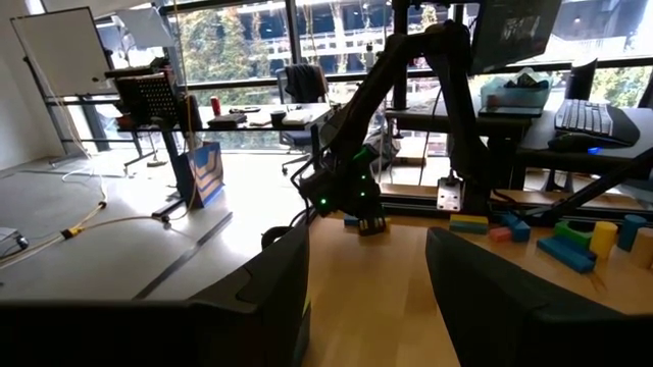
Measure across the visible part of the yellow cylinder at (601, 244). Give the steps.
Real span ≈ 6.5 cm
Endpoints: (598, 258), (608, 223)
Apparent span = √((608 − 598)² + (258 − 223)²) = 36 px
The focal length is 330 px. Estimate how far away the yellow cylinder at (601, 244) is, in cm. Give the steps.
Depth = focal length × real span ÷ apparent span = 330 × 6.5 ÷ 36 = 59.6 cm
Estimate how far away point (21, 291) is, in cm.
202.8
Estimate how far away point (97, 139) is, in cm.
425.3
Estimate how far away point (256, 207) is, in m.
2.86
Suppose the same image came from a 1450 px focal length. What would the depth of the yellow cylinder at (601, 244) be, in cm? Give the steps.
Depth = focal length × real span ÷ apparent span = 1450 × 6.5 ÷ 36 = 261.8 cm
